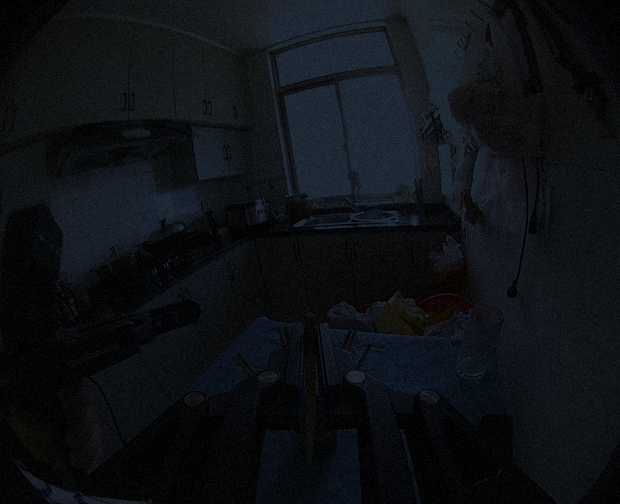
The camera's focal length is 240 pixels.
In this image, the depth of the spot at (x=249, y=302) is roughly 1.8m.
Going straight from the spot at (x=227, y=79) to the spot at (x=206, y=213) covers 1.2m.
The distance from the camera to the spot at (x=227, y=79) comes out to 1.5m.
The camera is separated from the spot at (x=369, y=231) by 1.4m.
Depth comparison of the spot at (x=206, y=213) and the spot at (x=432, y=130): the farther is the spot at (x=206, y=213).
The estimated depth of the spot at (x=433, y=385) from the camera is 0.4m.
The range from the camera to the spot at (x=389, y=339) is 0.6m.
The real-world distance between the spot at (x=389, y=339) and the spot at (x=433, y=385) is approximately 0.2m.
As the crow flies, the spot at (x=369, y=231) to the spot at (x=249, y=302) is 1.0m.
